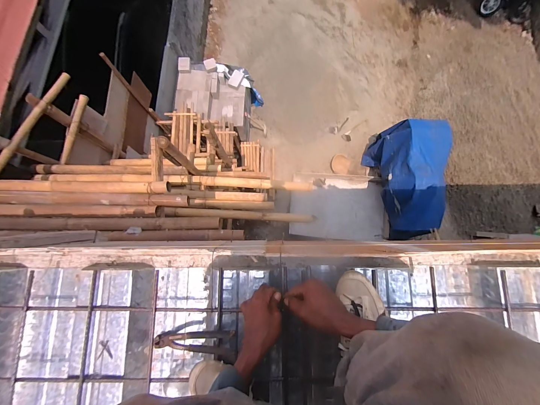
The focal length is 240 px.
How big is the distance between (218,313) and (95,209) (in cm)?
110.4

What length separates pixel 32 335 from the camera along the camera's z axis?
2.002ft

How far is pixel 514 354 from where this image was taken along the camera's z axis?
0.411ft

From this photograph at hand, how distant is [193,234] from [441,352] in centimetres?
113.3

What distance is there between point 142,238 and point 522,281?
4.524ft

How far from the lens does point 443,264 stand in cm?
60.6

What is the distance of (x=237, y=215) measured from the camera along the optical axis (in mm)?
1776

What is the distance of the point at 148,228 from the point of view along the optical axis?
1190 mm

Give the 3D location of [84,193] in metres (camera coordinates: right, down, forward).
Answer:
(-0.990, -0.046, 1.260)

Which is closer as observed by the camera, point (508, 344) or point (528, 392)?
point (528, 392)

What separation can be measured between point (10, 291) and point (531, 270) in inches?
50.22

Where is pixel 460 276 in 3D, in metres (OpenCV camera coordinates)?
(0.482, 0.188, 0.600)

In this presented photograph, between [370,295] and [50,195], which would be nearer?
[370,295]

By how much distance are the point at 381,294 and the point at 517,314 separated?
0.316 metres

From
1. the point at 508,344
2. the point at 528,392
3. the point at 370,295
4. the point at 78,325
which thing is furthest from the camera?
the point at 78,325

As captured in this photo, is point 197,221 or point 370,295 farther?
point 197,221

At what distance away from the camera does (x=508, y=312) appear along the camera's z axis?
1.718ft

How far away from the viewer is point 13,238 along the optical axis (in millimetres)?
596

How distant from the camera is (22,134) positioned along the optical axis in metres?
1.817

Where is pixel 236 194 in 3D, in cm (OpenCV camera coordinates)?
(-25.3, -5.8, 181.0)

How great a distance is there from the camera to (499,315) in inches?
21.34

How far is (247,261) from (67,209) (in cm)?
117.2

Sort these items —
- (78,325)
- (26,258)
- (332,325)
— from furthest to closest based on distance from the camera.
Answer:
(26,258)
(78,325)
(332,325)
